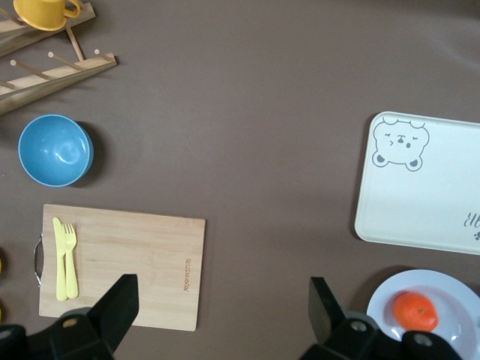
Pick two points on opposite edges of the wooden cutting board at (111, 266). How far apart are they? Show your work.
Actual span ≈ 32.3 cm
Opposite edges: (44, 260), (200, 275)
Apparent span = √((200 − 44)² + (275 − 260)²) = 157 px
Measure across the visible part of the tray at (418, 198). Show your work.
Actual span ≈ 26.9 cm
Opposite edges: (416, 247), (432, 117)
Apparent span = √((432 − 416)² + (247 − 117)²) = 131 px
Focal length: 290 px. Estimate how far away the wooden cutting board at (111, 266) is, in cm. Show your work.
Distance from the camera = focal length × actual span / apparent span = 290 × 32.3 / 157 = 59.7 cm
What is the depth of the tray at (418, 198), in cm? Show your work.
Distance from the camera = focal length × actual span / apparent span = 290 × 26.9 / 131 = 59.5 cm
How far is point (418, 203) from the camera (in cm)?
59.6
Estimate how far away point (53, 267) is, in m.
0.59
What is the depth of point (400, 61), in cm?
58.1
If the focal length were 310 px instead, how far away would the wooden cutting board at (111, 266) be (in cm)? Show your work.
Distance from the camera = focal length × actual span / apparent span = 310 × 32.3 / 157 = 63.8 cm
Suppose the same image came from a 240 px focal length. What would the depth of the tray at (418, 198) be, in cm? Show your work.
Distance from the camera = focal length × actual span / apparent span = 240 × 26.9 / 131 = 49.3 cm
